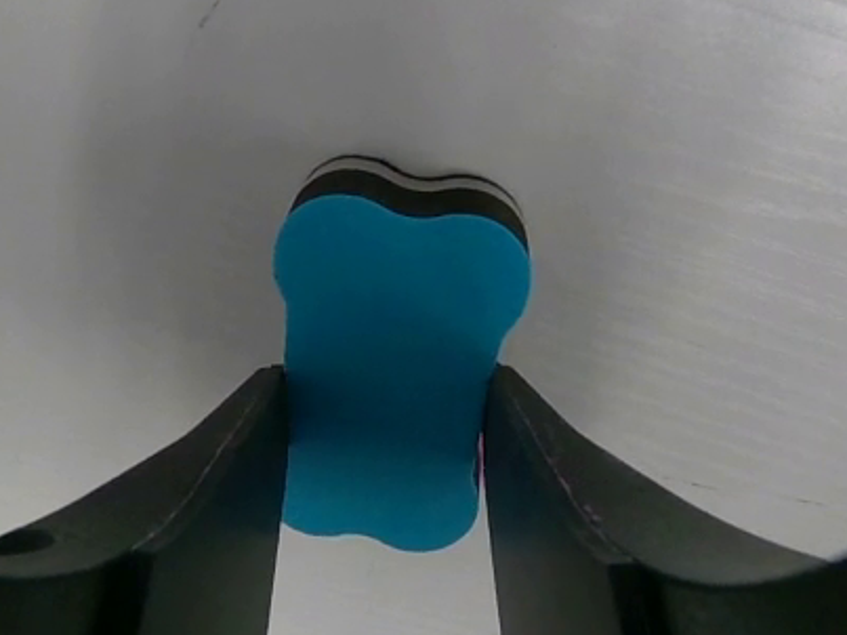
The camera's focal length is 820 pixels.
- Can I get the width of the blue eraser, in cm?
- About 3.6 centimeters.
